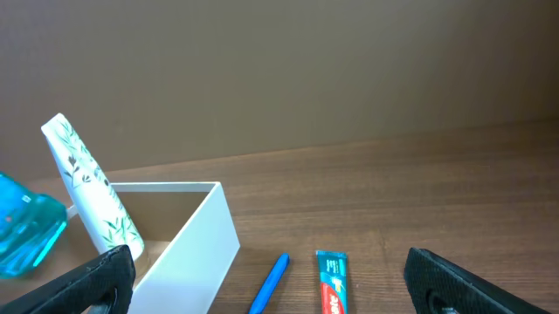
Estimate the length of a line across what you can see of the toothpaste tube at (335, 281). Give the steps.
Physical span ≈ 2.6 cm
Opposite edges: (320, 282), (345, 281)
Apparent span = √((345 − 320)² + (282 − 281)²) = 25 px
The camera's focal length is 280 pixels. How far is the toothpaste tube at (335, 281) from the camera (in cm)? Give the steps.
Depth = focal length × physical span ÷ apparent span = 280 × 2.6 ÷ 25 = 29.1 cm
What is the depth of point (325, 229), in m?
0.377
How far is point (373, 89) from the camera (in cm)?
55.5
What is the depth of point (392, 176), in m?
0.464
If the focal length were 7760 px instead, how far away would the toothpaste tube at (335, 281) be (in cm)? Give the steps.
Depth = focal length × physical span ÷ apparent span = 7760 × 2.6 ÷ 25 = 807.0 cm
